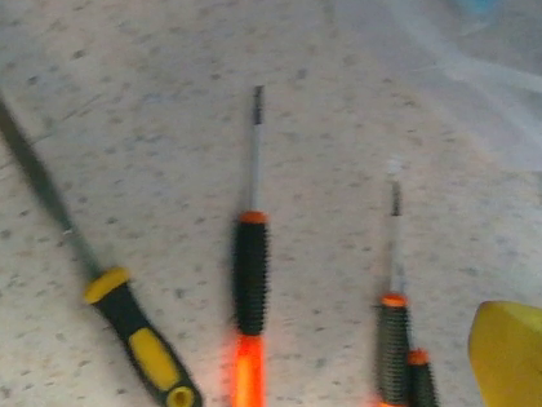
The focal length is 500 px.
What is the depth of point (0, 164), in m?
0.17
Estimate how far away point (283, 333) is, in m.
0.21
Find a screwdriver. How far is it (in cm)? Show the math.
Pixel: (250, 284)
Edges: (233, 269), (265, 270)
Size in the image = sqrt((265 - 233)^2 + (270 - 269)^2) = 32 px
True size: about 1.3 cm
Distance = focal length * true size / size in the image = 500 * 1.3 / 32 = 20.3 cm
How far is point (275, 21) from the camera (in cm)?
21.5
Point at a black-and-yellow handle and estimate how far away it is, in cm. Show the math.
Pixel: (167, 379)
Edges: (129, 359), (162, 337)
Size in the image = sqrt((162 - 129)^2 + (359 - 337)^2) = 40 px
True size: about 1.3 cm
Distance = focal length * true size / size in the image = 500 * 1.3 / 40 = 16.2 cm
